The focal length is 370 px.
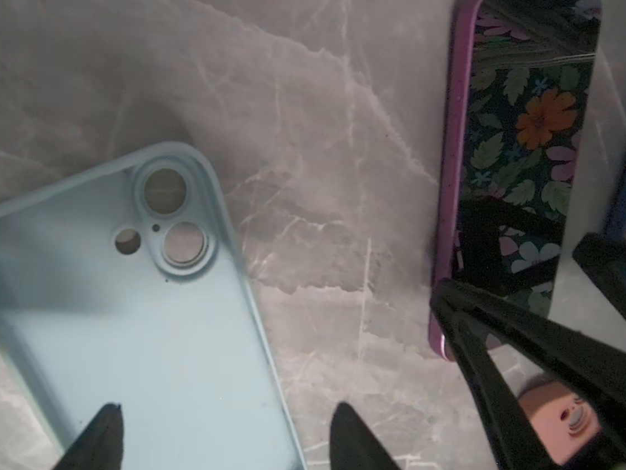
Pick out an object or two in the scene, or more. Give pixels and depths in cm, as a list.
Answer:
- light blue phone case [144,326]: 11.9 cm

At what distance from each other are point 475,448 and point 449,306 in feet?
0.363

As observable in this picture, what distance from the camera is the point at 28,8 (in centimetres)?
8.1

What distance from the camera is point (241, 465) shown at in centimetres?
15.5

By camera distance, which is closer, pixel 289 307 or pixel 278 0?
pixel 278 0

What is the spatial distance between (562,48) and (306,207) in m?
0.124

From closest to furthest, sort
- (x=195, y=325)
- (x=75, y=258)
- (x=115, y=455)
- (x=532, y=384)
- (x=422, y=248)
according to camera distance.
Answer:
(x=115, y=455) → (x=75, y=258) → (x=195, y=325) → (x=422, y=248) → (x=532, y=384)

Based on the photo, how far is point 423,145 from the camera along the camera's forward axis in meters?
0.164

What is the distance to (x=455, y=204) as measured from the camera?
169 millimetres

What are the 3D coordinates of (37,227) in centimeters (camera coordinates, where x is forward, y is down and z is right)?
(9.4, -0.2, -8.0)

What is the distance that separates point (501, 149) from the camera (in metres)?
0.172

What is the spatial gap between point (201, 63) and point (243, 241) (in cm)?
5.7

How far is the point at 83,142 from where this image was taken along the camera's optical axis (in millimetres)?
95

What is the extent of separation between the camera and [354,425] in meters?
0.087

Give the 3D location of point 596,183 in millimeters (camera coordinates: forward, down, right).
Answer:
(229, -26, 142)

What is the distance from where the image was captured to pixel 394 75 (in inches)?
5.80

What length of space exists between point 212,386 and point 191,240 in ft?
0.180

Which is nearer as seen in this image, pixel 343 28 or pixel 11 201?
pixel 11 201
